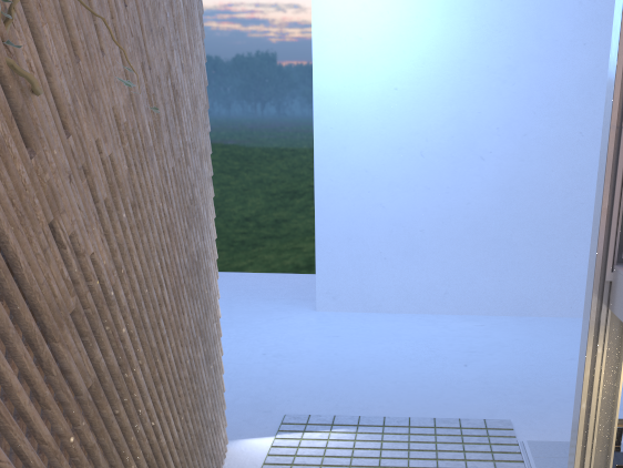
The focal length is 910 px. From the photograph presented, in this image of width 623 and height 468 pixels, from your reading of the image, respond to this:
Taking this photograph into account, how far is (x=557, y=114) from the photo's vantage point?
959 centimetres

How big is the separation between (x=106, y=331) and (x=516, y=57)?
25.3 feet

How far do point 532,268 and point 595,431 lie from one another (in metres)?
6.26

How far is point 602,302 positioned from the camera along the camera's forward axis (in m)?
3.57

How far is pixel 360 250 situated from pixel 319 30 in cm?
205

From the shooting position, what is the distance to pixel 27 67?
195 cm

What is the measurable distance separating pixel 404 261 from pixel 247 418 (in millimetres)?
4017

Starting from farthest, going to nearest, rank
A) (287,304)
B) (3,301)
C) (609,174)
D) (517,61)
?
1. (287,304)
2. (517,61)
3. (609,174)
4. (3,301)

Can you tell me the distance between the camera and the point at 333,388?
7.00 meters

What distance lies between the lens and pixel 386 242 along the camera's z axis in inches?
389

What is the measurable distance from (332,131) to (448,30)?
144cm

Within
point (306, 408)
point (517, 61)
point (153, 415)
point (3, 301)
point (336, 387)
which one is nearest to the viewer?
point (3, 301)

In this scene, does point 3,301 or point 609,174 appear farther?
point 609,174

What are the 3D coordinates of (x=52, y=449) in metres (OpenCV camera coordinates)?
(-0.53, 0.43, 1.86)

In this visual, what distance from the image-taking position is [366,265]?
9.94 metres

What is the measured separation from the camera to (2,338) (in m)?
1.69

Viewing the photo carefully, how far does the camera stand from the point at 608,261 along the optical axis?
3537mm

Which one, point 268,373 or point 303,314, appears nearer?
point 268,373

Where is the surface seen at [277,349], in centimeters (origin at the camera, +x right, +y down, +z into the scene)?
(-31, 101, 828)

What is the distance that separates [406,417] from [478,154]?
4133 millimetres

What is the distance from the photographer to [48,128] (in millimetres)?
2058

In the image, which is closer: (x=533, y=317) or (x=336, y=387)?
(x=336, y=387)

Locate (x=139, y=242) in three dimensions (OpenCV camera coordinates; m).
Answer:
(-0.53, 0.04, 3.02)
